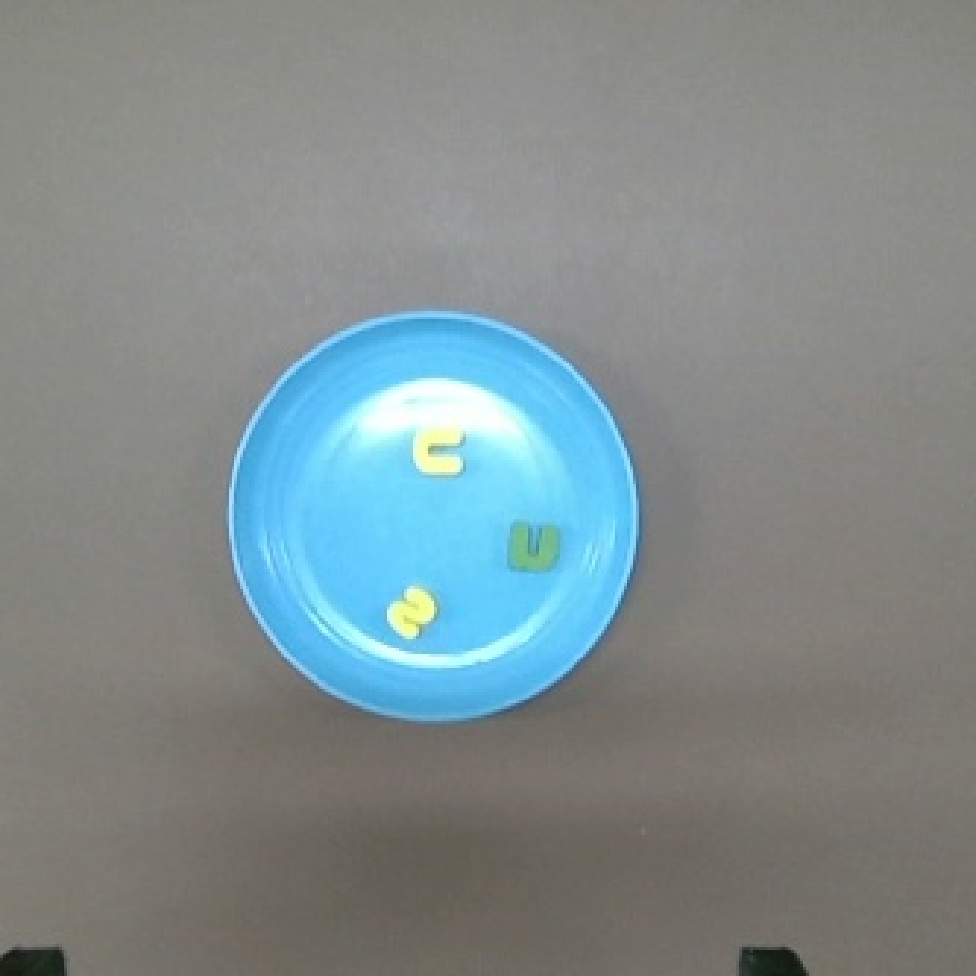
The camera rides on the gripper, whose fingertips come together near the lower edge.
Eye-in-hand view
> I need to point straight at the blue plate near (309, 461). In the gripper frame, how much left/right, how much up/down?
Left: 7.4 centimeters, up: 6.7 centimeters
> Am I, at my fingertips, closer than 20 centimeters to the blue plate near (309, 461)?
No
